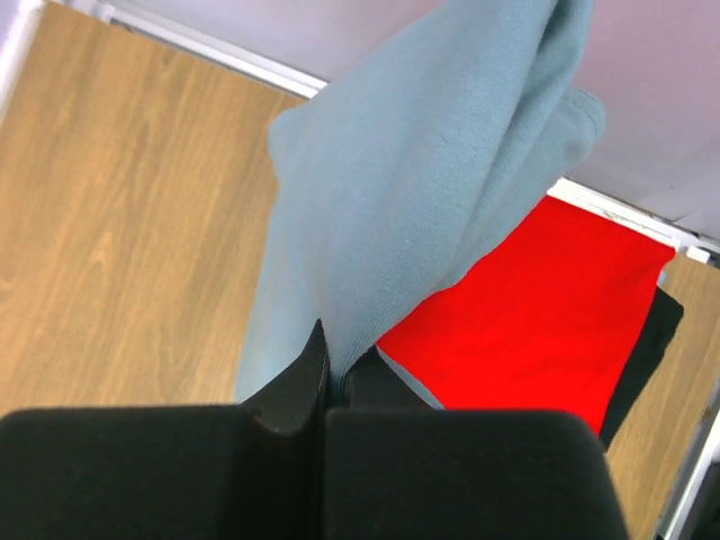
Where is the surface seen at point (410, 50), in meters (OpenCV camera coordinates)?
(0.016, -0.076, 0.151)

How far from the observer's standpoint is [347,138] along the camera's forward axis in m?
0.156

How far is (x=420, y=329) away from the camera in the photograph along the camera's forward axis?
336mm

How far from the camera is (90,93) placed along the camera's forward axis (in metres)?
0.405

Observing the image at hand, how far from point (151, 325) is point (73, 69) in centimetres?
24.9

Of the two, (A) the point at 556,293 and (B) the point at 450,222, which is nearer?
(B) the point at 450,222

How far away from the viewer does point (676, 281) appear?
0.402m

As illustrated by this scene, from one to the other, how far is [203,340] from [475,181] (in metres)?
0.350

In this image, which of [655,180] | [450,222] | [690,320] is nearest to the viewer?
[450,222]

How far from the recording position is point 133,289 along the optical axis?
406 mm

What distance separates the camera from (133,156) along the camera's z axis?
40.5 cm

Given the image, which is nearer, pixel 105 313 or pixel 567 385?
pixel 567 385

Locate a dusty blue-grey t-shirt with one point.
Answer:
(416, 191)

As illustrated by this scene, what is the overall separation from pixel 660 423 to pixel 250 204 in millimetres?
429

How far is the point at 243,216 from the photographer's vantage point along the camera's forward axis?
1.327ft

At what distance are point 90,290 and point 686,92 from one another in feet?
1.560

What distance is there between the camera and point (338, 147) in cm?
15.8

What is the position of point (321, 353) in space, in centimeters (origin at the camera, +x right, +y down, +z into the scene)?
(-1.1, 2.1, 11.4)
